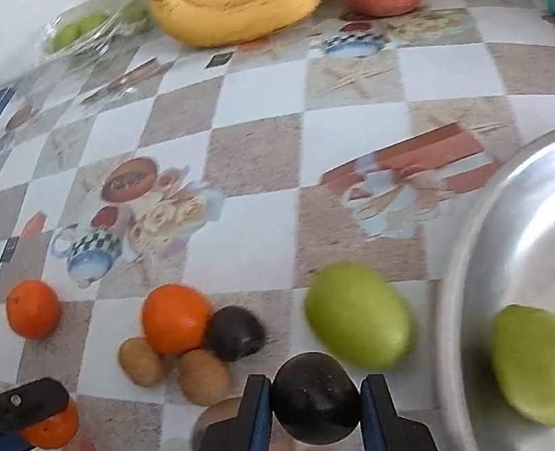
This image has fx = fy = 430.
Prompt: Estimate the true distance between the surface at (516,347) and the surface at (406,373).
Response: 52 mm

Prompt: 200 mm — is the surface at (516,347) closer than that to the camera? Reply YES or NO.
Response: YES

Prompt: Is the surface at (83,87) at less than 200 mm from the camera? Reply YES or NO.
Response: NO

Prompt: For this image, determine the depth of the surface at (202,181).
Response: 268 mm

Prompt: i need the depth for the surface at (323,129)
Response: 256 mm

Prompt: the depth at the surface at (300,345)?
Response: 191 mm

Prompt: Please compare the surface at (138,169) and the surface at (406,373) and say which is nearer to the camera.
Response: The surface at (406,373)

